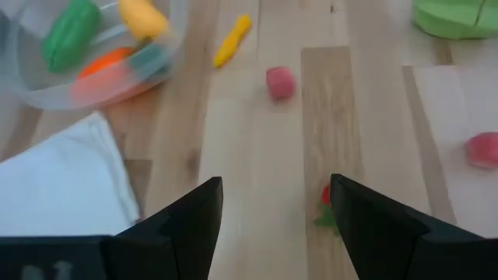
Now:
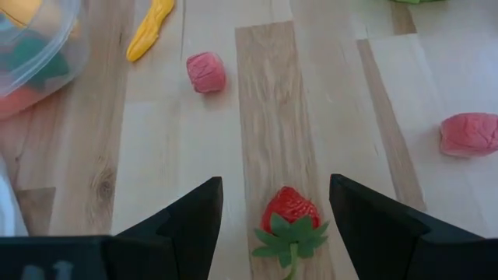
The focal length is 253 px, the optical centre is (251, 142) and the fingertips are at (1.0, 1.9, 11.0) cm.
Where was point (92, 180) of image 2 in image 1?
[181, 157]
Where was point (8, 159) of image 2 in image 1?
[117, 134]
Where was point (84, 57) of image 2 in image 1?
[180, 61]
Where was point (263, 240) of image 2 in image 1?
[323, 212]
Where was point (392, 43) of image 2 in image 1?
[433, 72]
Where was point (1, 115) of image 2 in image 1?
[115, 100]
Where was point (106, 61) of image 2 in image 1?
[194, 65]
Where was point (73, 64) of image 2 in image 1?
[172, 66]
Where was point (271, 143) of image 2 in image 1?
[327, 142]
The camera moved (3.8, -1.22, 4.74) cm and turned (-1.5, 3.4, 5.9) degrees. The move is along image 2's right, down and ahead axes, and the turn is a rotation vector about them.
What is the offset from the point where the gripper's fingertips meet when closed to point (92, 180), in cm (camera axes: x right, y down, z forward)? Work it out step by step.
Match in image 1: (181, 157)
Lens distortion: small
With the camera's turn undone = (181, 157) rotated by (1.5, -3.4, -5.9) degrees = (166, 159)
Disparity in x = 166 − 92 = 74 px
Pixels from centre = 166 − 251 = -85 px
Depth = (focal length × move right − pixels from centre × move ahead) ÷ disparity = (253 × 3.8 − (-85) × 4.74) ÷ 74 = (961.4 − (-402.9)) ÷ 74 = 1364.3 ÷ 74 = 18.4 cm
Right of the camera = (x − centre x) × depth ÷ focal length = (92 − 251) × 18.4 ÷ 253 = -11.6 cm
Down from the camera = (y − centre y) × depth ÷ focal length = (180 − 142) × 18.4 ÷ 253 = 2.8 cm
From the fingertips = (right, down, depth) − fingertips = (-11.6, 2.8, 18.4) − (1.0, 1.9, 11.0) = (-12.6, 0.9, 7.4) cm
If I closed now, would that point be between the fingertips? no
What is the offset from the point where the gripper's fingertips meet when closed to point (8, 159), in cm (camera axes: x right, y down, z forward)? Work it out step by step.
Match in image 1: (117, 134)
Lens distortion: small
With the camera's turn undone = (117, 134) rotated by (1.5, -3.4, -5.9) degrees = (97, 142)
Disparity in x = 97 − 8 = 89 px
Pixels from centre = 97 − 251 = -154 px
Depth = (focal length × move right − pixels from centre × move ahead) ÷ disparity = (253 × 3.8 − (-154) × 4.74) ÷ 89 = (961.4 − (-729.96)) ÷ 89 = 1691.36 ÷ 89 = 19.0 cm
Right of the camera ≈ -18.5 cm
Down from the camera ≈ 1.3 cm
From the fingertips = (right, down, depth) − fingertips = (-18.5, 1.3, 19.0) − (1.0, 1.9, 11.0) = (-19.5, -0.6, 8.0) cm
If I closed now, would that point be between the fingertips? no
